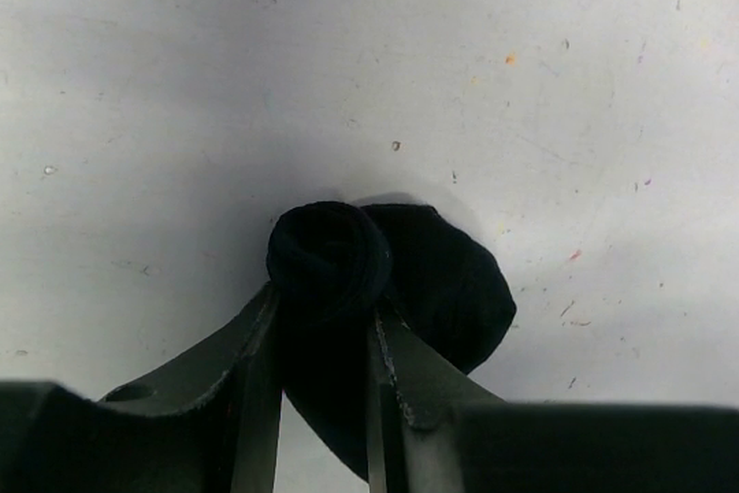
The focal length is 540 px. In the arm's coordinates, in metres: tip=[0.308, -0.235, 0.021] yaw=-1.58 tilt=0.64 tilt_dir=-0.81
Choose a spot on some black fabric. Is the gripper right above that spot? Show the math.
Black fabric: at (340, 256)
Spot straight below the gripper: (327, 295)
Error right in the picture ~ 0.001 m
Error up in the picture ~ 0.015 m
Picture right, in the arm's axes = (cos(yaw), sin(yaw)) = (cos(-1.58), sin(-1.58)) = (-0.009, -1.000)
Picture up, in the arm's axes = (-sin(yaw), cos(yaw)) = (1.000, -0.009)
Move = error right * picture right + error up * picture up = 0.001 * (-0.009, -1.000) + 0.015 * (1.000, -0.009) = (0.015, -0.001) m
New position = tip + move = (0.308, -0.235) + (0.015, -0.001) = (0.323, -0.236) m
Distance to move = sqrt(0.015**2 + (-0.001)**2) = 0.015 m
Lined up (within 0.02 m)? 0.015 < 0.02, so yes
